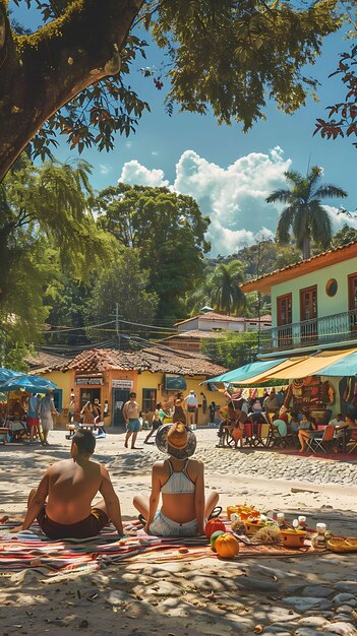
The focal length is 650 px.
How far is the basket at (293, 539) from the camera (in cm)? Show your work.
Opposite edges: (281, 537), (306, 537)
Actual size ≈ 21.7 cm
Size in pixels = 306 - 281 = 25 px
Distance = focal length · actual size / size in pixels = 650 · 21.7 / 25 = 564.2 cm
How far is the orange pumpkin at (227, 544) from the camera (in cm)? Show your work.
Opposite edges: (227, 532), (227, 559)
Actual size ≈ 20.5 cm
Size in pixels = 559 - 532 = 27 px
Distance = focal length · actual size / size in pixels = 650 · 20.5 / 27 = 493.5 cm
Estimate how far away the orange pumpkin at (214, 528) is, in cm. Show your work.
Opposite edges: (204, 533), (224, 524)
Actual size ≈ 18.3 cm
Size in pixels = √((224 - 204)² + (533 - 524)²) = 22 px
Distance = focal length · actual size / size in pixels = 650 · 18.3 / 22 = 540.7 cm
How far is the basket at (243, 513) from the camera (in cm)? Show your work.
Opposite edges: (226, 514), (260, 512)
Actual size ≈ 33.5 cm
Size in pixels = √((260 - 226)² + (514 - 512)²) = 34 px
Distance = focal length · actual size / size in pixels = 650 · 33.5 / 34 = 640.4 cm
